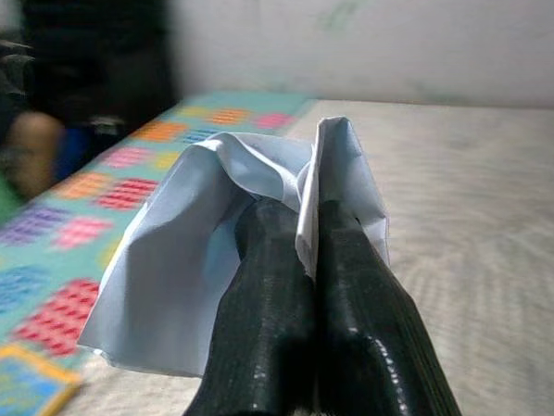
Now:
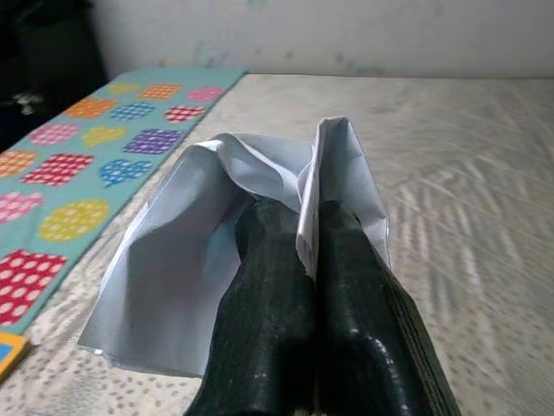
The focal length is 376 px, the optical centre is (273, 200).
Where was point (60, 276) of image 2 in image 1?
hidden
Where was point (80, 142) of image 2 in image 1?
[152, 167]
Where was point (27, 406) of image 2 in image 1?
out of view
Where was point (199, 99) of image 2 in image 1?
[265, 125]
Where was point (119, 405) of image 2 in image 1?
out of view
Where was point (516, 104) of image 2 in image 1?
out of view
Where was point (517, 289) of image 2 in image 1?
out of view
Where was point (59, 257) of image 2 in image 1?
hidden
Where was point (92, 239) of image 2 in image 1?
hidden
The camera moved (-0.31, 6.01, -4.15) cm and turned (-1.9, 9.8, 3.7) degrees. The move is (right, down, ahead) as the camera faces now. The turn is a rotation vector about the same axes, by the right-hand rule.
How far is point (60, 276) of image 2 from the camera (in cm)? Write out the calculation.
In image 1: hidden, so can't triangulate
Depth by eye ≈ 64.6 cm
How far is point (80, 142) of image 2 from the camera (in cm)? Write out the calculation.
In image 1: (152, 167)
Lens distortion: small
Corrected for the turn = (152, 167) rotated by (1.9, -9.8, -3.7) degrees = (73, 162)
Shift in y = 162 - 142 = 20 px
Pixels from centre = 162 - 200 = -38 px
Depth = (focal length * move down - pixels from centre * move ahead) / shift = (376 * 6.01 - (-38) * (-4.15)) / 20 = (2259.76 - 157.7) / 20 = 2102.06 / 20 = 105.1 cm
